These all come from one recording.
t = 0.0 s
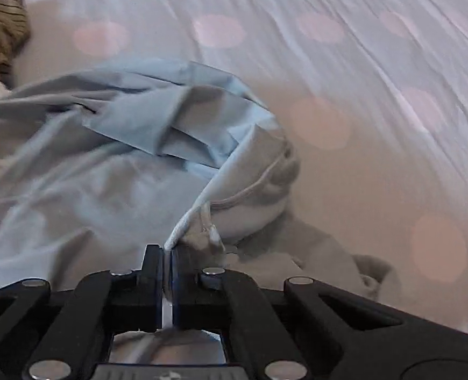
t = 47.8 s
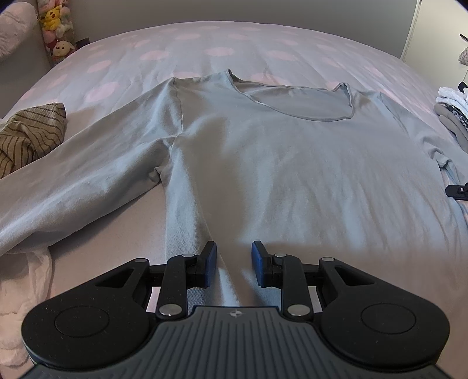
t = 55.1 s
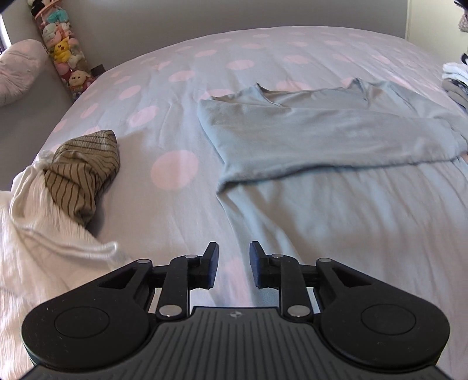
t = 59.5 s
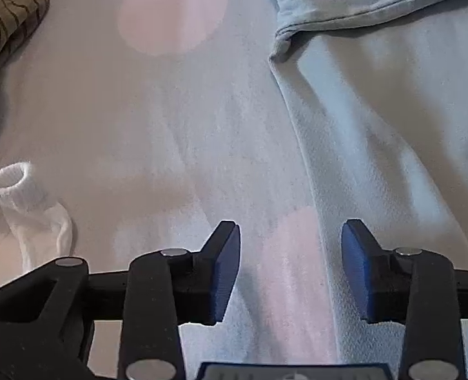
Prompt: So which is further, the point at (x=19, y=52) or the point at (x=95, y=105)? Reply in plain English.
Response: The point at (x=19, y=52) is the more distant one.

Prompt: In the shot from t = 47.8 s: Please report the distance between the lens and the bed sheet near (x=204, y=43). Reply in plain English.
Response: About 45.5 centimetres from the camera.

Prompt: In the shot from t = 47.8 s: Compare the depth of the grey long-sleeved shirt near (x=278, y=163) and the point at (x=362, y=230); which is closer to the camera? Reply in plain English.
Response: It's the point at (x=362, y=230).

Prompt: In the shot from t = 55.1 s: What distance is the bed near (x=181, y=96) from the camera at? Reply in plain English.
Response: About 40.7 centimetres.

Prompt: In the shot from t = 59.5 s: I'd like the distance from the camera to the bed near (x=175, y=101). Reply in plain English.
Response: I'd say 24.0 centimetres.

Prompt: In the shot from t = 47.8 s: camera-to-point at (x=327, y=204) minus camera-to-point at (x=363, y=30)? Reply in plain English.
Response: Looks like -106.5 centimetres.

